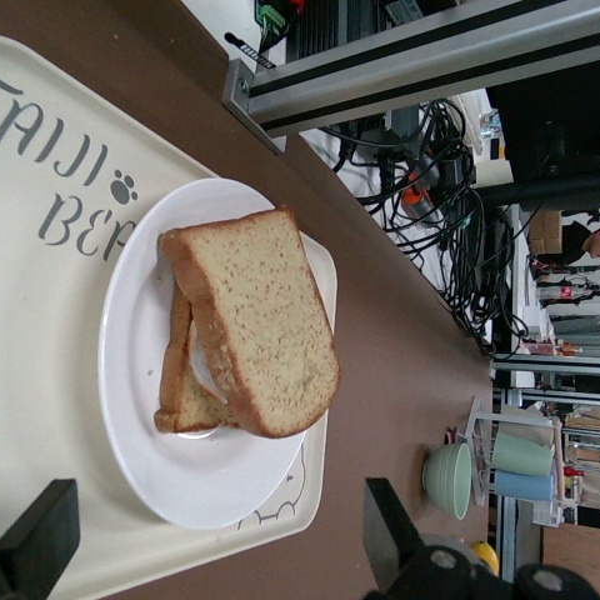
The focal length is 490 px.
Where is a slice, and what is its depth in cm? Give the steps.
Location: (241, 269)
Edge pixels: (224, 222), (294, 433)
Size in pixels = √((294 − 224)² + (433 − 222)²) = 222 px
Actual size ≈ 13.6 cm
Depth = focal length × actual size / size in pixels = 490 × 13.6 / 222 = 30.0 cm
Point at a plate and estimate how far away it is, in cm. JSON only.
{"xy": [205, 481], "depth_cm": 33.3}
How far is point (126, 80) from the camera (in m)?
0.287
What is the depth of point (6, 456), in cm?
22.4
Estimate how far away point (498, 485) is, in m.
1.040
